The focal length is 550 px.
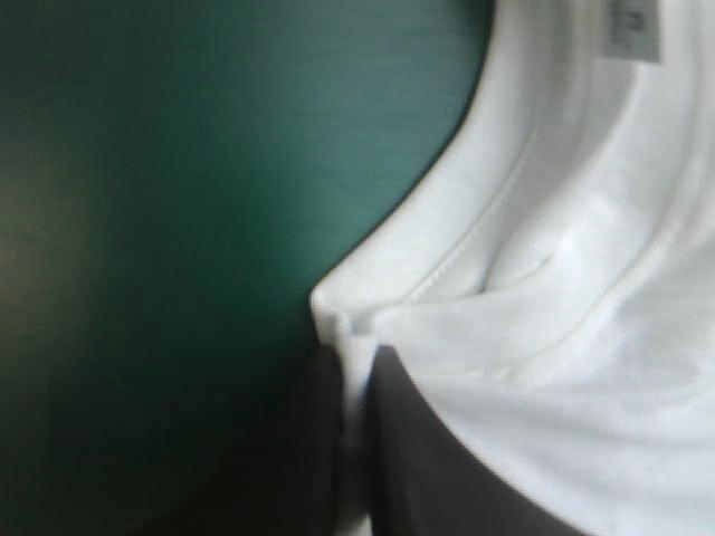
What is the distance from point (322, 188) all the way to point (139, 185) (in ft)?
0.125

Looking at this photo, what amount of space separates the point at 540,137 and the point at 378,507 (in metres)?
0.092

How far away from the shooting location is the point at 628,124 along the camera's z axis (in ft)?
0.456

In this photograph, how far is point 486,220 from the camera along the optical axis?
0.432 ft

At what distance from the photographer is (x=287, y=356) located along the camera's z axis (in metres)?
0.124

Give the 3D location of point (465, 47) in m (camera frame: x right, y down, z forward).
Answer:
(0.025, -0.044, 0.126)

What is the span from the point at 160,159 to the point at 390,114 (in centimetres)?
5.0

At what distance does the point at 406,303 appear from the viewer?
0.413 feet

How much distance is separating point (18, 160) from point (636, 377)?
0.150 m

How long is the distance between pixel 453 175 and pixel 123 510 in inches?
4.09

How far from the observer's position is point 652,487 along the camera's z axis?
0.479 ft

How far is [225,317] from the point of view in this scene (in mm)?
121

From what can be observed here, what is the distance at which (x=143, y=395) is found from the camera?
11.9 centimetres

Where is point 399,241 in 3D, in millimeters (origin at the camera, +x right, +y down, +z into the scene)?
(11, 0, 126)

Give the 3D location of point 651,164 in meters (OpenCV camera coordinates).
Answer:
(0.077, -0.020, 0.143)

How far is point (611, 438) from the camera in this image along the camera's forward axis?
0.140m

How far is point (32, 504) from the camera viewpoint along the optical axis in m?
0.117

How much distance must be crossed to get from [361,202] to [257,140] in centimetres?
2.7
